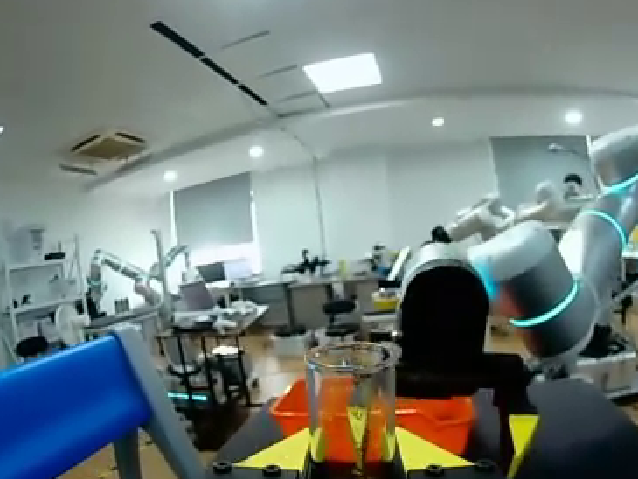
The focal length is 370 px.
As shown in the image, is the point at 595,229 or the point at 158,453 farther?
the point at 158,453

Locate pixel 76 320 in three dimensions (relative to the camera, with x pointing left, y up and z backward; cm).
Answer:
(185.4, -53.5, -232.8)

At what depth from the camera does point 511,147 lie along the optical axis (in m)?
4.818

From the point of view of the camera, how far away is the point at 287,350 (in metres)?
3.759

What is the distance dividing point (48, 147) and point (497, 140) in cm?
572.6

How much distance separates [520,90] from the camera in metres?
3.275

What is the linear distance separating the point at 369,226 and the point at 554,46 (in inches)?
136.72

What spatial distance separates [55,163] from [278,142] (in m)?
2.816

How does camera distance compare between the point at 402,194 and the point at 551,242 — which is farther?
the point at 402,194

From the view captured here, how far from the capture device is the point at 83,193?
4501 mm

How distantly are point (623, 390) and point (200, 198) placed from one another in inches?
236.37

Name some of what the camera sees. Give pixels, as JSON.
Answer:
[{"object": "test tube", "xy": [352, 409]}]

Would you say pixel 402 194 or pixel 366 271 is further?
pixel 402 194

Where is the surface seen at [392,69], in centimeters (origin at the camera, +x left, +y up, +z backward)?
(-61.1, 153.3, -301.3)

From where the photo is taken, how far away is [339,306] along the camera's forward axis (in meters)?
3.470

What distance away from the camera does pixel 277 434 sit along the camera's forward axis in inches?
22.98

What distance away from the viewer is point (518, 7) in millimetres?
1923

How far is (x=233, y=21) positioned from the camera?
2083 millimetres
